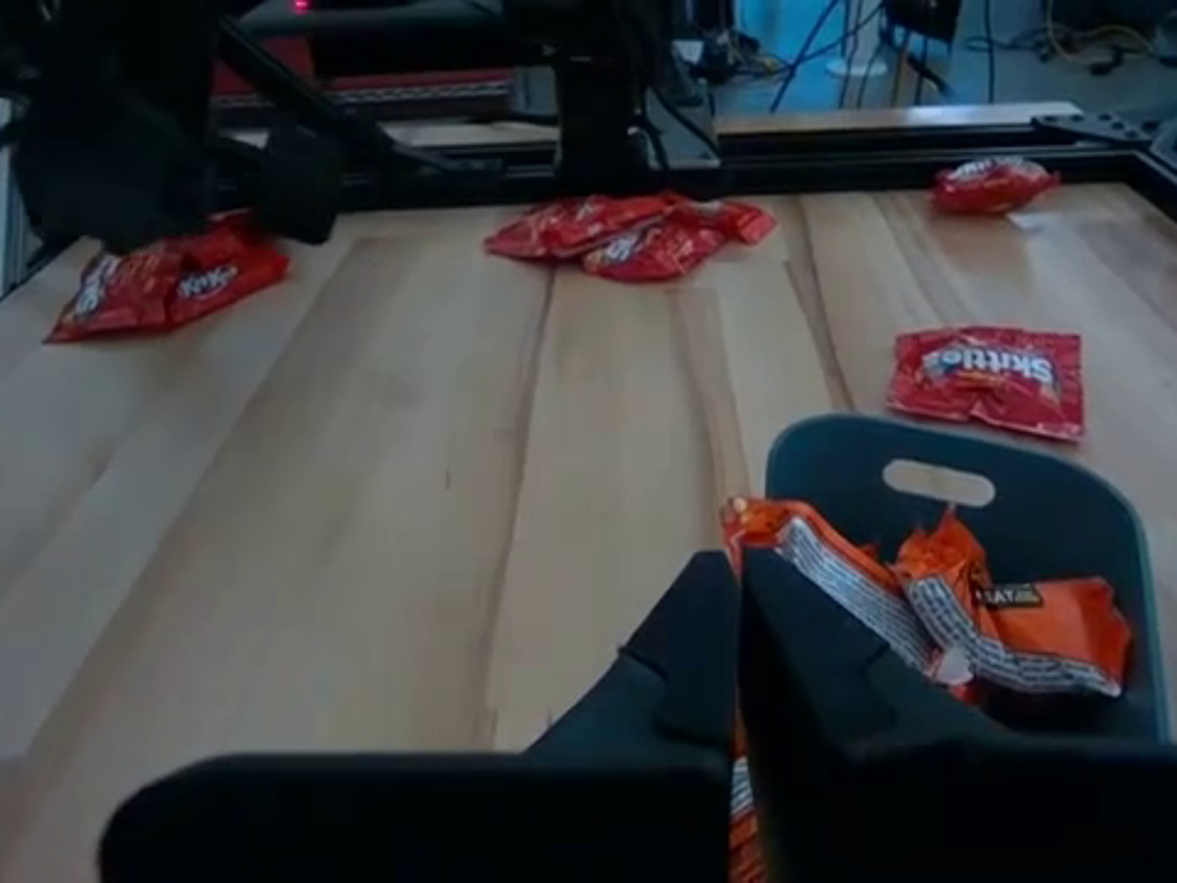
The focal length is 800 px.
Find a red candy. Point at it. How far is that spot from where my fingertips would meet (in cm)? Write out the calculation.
Where the fingertips would meet: at (715, 584), depth ~ 10.9 cm
Red candy: at (991, 376), depth ~ 35.3 cm
Forward = object depth - fingertip depth = 35.3 - 10.9 = 24.4 cm
Right of the fingertips ~ 14.6 cm
Down from the fingertips ~ -5.0 cm
Straight-line distance = sqrt(forward**2 + right**2 + down**2) = sqrt(24.4**2 + 14.6**2 + (-5.0)**2) = 28.9 cm
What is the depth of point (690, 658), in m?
0.07
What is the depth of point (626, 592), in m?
0.28
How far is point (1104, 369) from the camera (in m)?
0.37
